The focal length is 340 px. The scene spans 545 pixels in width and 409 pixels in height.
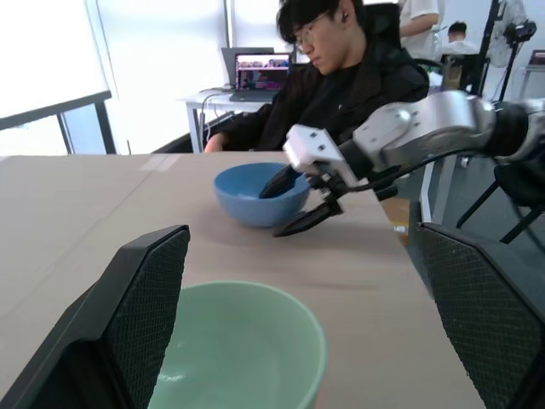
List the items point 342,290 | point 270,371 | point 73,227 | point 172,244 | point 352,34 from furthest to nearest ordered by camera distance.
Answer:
point 352,34 → point 73,227 → point 342,290 → point 270,371 → point 172,244

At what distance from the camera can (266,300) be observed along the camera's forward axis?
243mm

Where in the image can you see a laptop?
[262,72]

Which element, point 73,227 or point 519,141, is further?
point 73,227

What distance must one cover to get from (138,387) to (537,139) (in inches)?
16.48

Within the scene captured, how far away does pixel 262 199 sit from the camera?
39.3 cm

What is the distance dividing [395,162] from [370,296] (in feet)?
0.463

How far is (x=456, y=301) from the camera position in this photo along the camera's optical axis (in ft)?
0.268

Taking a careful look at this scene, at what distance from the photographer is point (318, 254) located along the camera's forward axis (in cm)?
38.4

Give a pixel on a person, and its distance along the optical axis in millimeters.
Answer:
(341, 64), 884 millimeters

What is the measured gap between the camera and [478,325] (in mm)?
74

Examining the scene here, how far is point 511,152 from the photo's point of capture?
0.356 metres

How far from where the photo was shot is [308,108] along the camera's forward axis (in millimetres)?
916

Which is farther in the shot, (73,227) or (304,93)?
(304,93)

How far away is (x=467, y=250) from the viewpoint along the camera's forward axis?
7.8 centimetres

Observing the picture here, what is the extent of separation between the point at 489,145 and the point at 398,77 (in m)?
0.547

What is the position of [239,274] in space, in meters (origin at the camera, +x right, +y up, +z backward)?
(-0.035, -0.072, -0.355)

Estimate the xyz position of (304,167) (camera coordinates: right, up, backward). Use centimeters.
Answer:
(3.3, 4.0, -35.0)

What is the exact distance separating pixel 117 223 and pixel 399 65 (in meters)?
0.757
